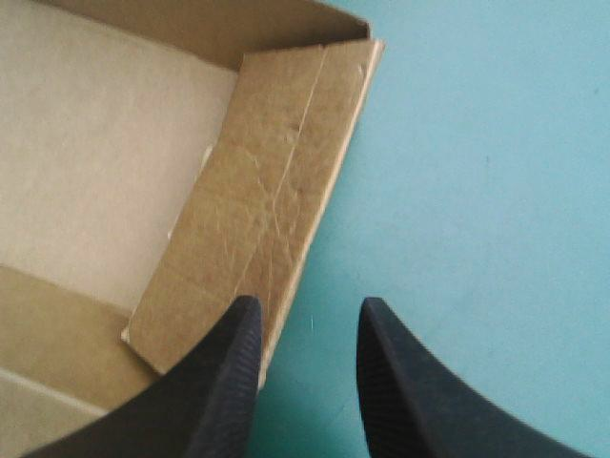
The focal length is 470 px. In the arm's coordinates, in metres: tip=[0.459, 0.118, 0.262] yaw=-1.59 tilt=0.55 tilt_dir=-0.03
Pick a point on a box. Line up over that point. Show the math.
Box: at (176, 133)
Spot straight below the gripper: (302, 311)
Gap right in the image ≈ -0.085 m
Gap up in the image ≈ 0.114 m
Image right, in the arm's axes = (cos(yaw), sin(yaw)) = (cos(-1.59), sin(-1.59)) = (-0.019, -1.000)
Image up, in the arm's axes = (-sin(yaw), cos(yaw)) = (1.000, -0.019)
Move = gap right * image right + gap up * image up = -0.085 * (-0.019, -1.000) + 0.114 * (1.000, -0.019) = (0.116, 0.083) m
New position = tip + move = (0.459, 0.118) + (0.116, 0.083) = (0.575, 0.201) m
Distance to move = sqrt(0.116^2 + 0.083^2) = 0.143 m
Already lined up (within 0.02 m)? 0.143 >= 0.02, so no
